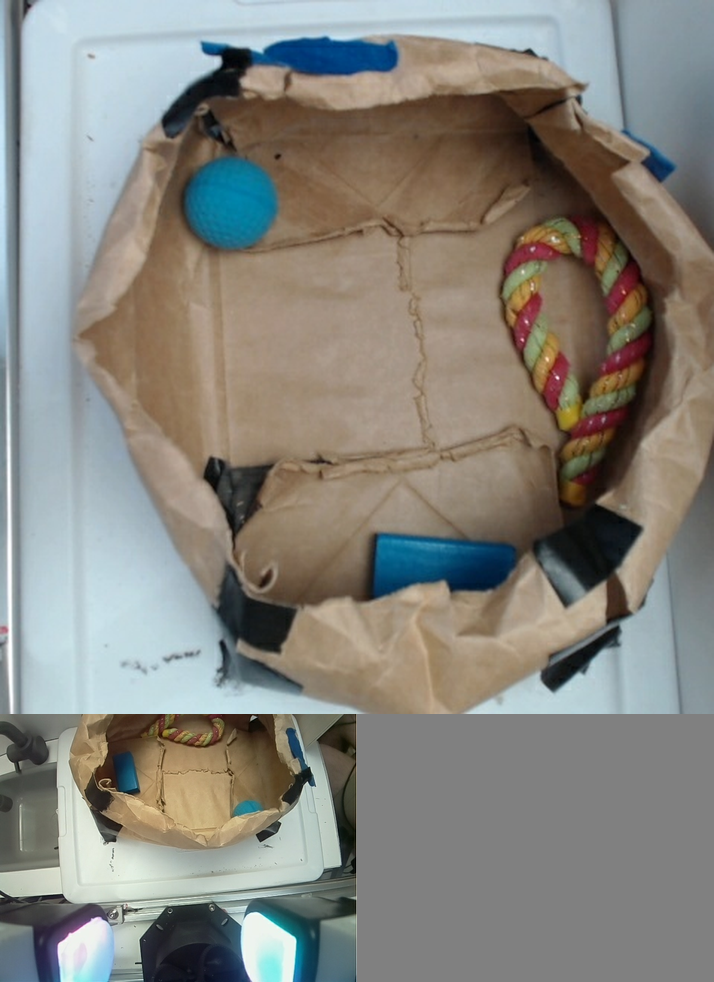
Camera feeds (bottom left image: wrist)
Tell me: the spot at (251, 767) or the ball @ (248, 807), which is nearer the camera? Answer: The ball @ (248, 807).
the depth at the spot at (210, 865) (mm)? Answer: About 277mm from the camera.
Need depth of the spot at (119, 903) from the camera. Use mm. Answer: Its depth is about 278mm.
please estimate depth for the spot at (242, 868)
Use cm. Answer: The depth is 28cm.
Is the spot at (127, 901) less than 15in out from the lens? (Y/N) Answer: Y
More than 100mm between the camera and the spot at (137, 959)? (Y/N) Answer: Y
